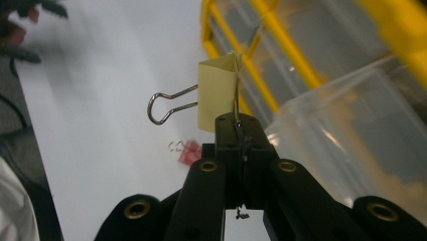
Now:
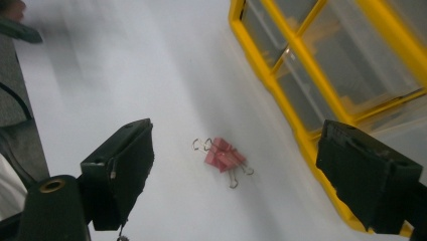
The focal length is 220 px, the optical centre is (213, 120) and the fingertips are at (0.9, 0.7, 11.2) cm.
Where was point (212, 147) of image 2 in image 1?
[184, 149]
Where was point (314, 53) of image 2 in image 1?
[260, 72]
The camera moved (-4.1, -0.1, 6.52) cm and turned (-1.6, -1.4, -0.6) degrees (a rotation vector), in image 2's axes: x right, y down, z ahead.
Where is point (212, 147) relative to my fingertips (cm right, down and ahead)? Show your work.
Match in image 1: (184, 149)
Lens distortion: small
Corrected for the turn = (184, 149) rotated by (1.6, 1.4, 0.6) degrees = (189, 142)
Disparity in x = 189 - 212 = -23 px
Pixels from centre = 189 - 213 = -24 px
Depth = (focal length × move right - pixels from centre × move ahead) / disparity = (220 × (-4.1) - (-24) × 6.52) / (-23) = (-902 - (-156.48)) / (-23) = -745.52 / (-23) = 32.4 cm
Right of the camera = (x - centre x) × depth / focal length = (212 - 213) × 32.4 / 220 = -0.1 cm
Down from the camera = (y - centre y) × depth / focal length = (147 - 120) × 32.4 / 220 = 4.0 cm
Offset = (right, down, depth) - fingertips = (-0.1, 4.0, 32.4) - (0.9, 0.7, 11.2) = (-1.0, 3.3, 21.2) cm
Between the fingers? no
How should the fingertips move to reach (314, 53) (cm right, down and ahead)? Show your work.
Match in image 1: (260, 72)
Lens distortion: small
Corrected for the turn = (260, 72) rotated by (1.6, 1.4, 0.6) degrees = (267, 66)
Disparity in x = 267 - 314 = -47 px
Pixels from centre = 267 - 213 = 54 px
Depth = (focal length × move right - pixels from centre × move ahead) / disparity = (220 × (-4.1) - 54 × 6.52) / (-47) = (-902 - 352.08) / (-47) = -1254.08 / (-47) = 26.7 cm
Right of the camera ≈ 12.4 cm
Down from the camera ≈ -8.1 cm
Offset = (right, down, depth) - fingertips = (12.4, -8.1, 26.7) - (0.9, 0.7, 11.2) = (11.5, -8.8, 15.5) cm
Between the fingers? no
